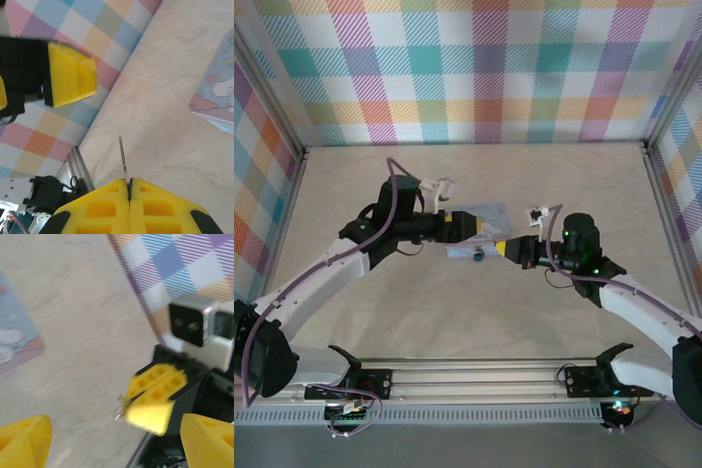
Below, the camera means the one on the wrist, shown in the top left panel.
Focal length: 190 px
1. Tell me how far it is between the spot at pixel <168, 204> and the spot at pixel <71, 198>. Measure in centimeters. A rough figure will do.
About 46 centimeters apart.
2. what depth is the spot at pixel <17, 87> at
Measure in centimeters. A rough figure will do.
It's 18 centimeters away.
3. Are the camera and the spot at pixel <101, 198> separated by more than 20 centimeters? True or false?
false
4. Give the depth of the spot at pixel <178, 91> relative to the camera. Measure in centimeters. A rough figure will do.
Its depth is about 40 centimeters.
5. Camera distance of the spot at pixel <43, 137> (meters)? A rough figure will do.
Close to 0.74 meters.
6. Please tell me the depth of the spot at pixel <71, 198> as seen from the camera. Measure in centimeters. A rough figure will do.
Depth: 47 centimeters.
